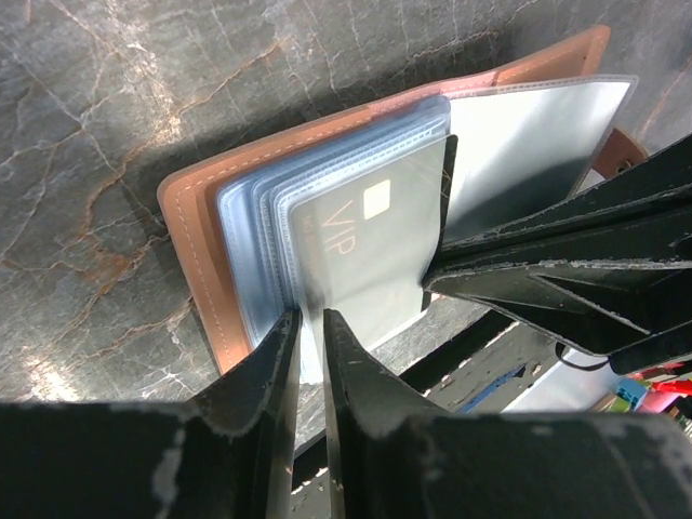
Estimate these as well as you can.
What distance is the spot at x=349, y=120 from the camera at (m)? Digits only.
0.121
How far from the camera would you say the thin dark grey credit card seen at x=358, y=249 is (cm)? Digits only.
14.1
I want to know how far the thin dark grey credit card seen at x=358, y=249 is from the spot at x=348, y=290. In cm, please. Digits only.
1.6
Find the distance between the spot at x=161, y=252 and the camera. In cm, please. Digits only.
11.7
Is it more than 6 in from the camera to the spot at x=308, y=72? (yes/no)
No.
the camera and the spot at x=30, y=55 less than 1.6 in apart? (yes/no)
No.
